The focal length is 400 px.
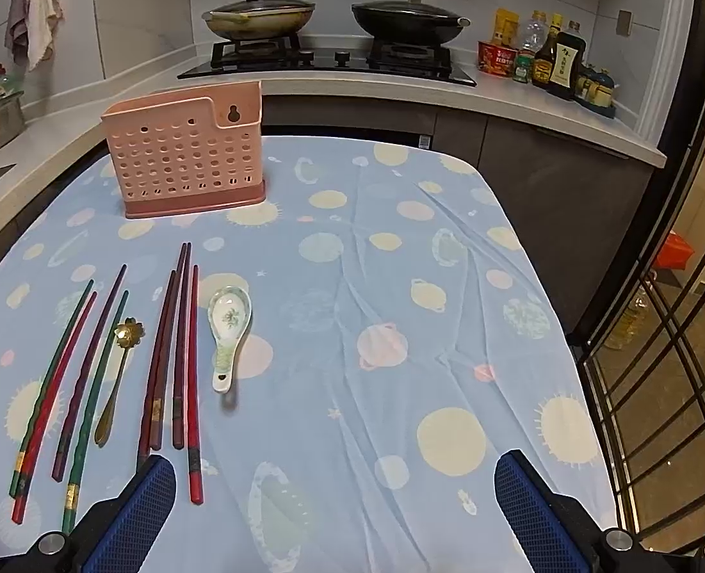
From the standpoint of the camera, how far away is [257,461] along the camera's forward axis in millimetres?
235

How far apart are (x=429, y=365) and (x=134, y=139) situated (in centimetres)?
39.4

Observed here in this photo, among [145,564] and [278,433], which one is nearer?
[145,564]

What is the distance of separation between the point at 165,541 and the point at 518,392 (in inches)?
11.07

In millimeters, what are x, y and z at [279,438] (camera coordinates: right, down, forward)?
(-49, 101, 249)

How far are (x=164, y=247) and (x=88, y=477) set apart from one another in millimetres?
262

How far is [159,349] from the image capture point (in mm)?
296

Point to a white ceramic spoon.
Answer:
(227, 328)

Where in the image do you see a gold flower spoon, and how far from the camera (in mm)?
(117, 373), 277 mm

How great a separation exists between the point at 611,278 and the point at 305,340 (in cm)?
115.9

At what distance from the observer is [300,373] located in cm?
29.1

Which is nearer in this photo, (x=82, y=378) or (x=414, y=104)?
(x=82, y=378)

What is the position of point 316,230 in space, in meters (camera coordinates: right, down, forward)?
(-0.039, -0.061, 0.432)

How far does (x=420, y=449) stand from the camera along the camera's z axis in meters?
0.250

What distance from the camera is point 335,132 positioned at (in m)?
0.893

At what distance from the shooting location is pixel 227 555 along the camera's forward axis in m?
0.185

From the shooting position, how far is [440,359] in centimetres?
31.1

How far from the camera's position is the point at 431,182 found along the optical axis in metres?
0.546

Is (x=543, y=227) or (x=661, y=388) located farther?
(x=661, y=388)

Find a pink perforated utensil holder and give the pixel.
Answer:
(187, 155)
